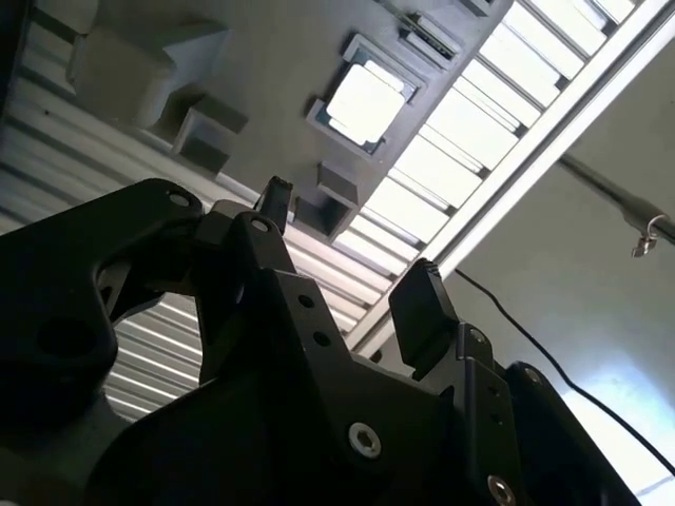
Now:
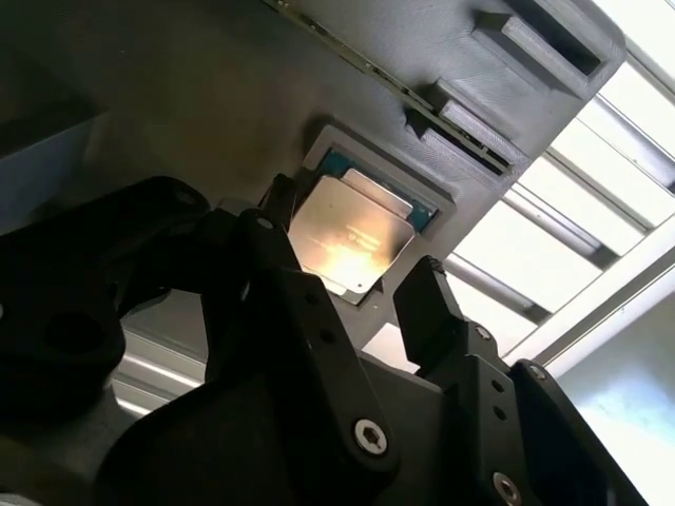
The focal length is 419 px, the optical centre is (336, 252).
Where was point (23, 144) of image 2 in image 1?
[210, 33]
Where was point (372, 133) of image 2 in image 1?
[381, 42]
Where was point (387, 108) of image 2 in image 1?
[388, 27]
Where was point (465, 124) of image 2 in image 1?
[430, 29]
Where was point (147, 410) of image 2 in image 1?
hidden
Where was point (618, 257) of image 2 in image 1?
[529, 130]
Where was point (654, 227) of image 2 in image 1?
[548, 108]
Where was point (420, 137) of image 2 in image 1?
[407, 37]
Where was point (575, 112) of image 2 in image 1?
[492, 30]
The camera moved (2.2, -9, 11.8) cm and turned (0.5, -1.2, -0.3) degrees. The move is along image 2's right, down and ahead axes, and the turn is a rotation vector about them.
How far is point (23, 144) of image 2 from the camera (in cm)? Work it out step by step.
Match in image 1: (210, 33)
Lens distortion: small
Without the rotation = (210, 33) rotated by (-0.5, 1.2, 0.3) degrees = (221, 38)
Parallax in x = 221 - 23 = 198 px
Pixels from centre = 221 - 336 = -115 px
Depth = (focal length * move right - pixels from centre * move ahead) / parallax = (419 * 2.2 - (-115) * 11.8) / 198 = (921.8 - (-1357)) / 198 = 2278.8 / 198 = 11.5 cm
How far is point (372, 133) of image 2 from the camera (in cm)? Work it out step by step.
Match in image 1: (381, 42)
Lens distortion: small
Without the rotation = (381, 42) rotated by (-0.5, 1.2, 0.3) degrees = (391, 46)
Parallax in y = 46 - 133 = -87 px
Pixels from centre = 46 - 252 = -206 px
Depth = (focal length * move down - pixels from centre * move ahead) / parallax = (419 * (-9) - (-206) * 11.8) / (-87) = (-3771 - (-2430.8)) / (-87) = -1340.2 / (-87) = 15.4 cm
